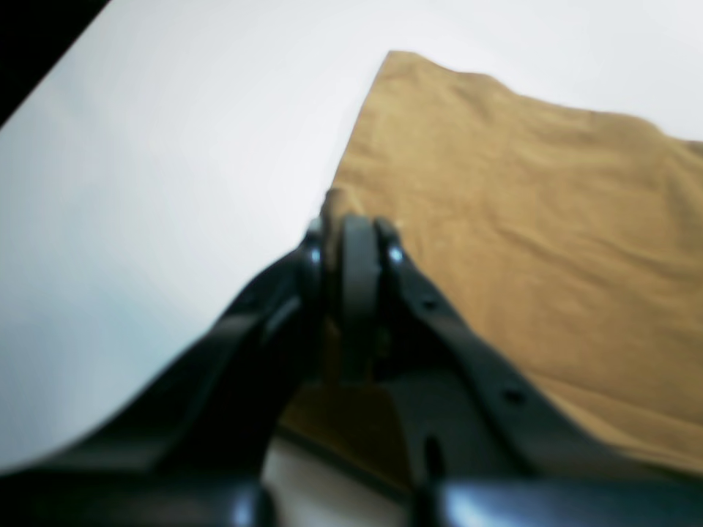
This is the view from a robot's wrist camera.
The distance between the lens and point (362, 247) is 10.6 cm.
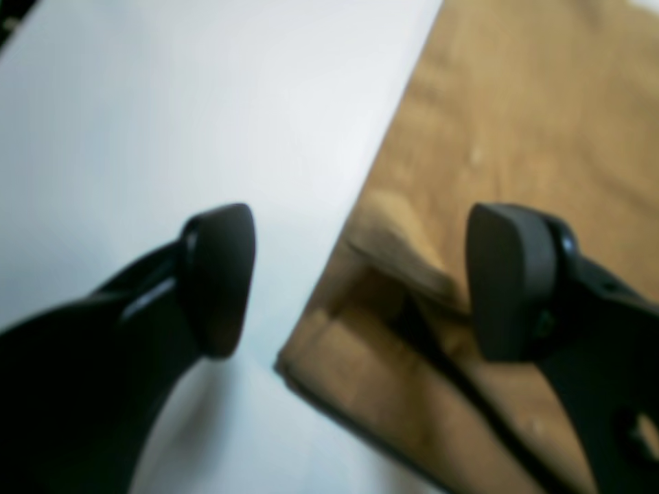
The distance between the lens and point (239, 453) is 16.5 cm.
